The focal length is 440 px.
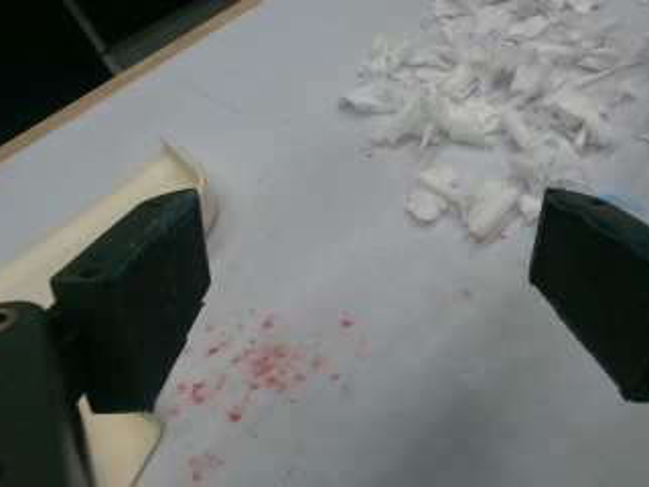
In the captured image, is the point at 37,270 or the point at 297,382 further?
the point at 37,270

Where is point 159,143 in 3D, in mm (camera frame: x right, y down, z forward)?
(-111, -68, 303)

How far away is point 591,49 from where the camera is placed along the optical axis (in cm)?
22.1

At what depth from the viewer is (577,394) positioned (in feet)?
0.406

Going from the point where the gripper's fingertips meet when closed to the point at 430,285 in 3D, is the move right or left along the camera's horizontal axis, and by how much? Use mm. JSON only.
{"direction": "right", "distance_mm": 30}

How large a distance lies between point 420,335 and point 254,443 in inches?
2.60

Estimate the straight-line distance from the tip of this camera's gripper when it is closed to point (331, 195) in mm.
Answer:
109

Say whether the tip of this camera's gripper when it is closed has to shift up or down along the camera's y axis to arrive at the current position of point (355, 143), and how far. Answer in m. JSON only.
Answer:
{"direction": "up", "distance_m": 0.049}

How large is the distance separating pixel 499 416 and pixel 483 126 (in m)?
0.135

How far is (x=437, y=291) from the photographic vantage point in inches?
6.34

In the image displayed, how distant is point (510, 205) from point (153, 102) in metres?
0.292

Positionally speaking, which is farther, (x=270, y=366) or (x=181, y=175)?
(x=181, y=175)

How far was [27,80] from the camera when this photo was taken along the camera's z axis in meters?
1.456

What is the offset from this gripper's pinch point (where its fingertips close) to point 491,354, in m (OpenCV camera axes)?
(0.044, 0.040, 0.032)

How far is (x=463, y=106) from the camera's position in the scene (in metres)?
0.217

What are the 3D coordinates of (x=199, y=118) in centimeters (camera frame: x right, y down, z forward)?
(-8.6, -8.6, 30.9)

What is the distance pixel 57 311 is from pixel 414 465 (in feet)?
0.336

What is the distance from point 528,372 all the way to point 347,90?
0.201m

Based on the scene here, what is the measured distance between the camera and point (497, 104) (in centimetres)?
21.3

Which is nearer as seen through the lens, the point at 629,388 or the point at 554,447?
the point at 629,388

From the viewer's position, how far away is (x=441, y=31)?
11.28 inches

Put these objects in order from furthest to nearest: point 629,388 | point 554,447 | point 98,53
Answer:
1. point 98,53
2. point 554,447
3. point 629,388

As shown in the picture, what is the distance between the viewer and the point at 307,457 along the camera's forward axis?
137mm

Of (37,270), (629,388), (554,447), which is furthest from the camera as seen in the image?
(37,270)

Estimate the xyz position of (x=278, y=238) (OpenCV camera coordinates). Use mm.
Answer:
(-21, -2, 206)

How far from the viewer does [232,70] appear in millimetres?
347

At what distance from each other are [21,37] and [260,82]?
1484mm
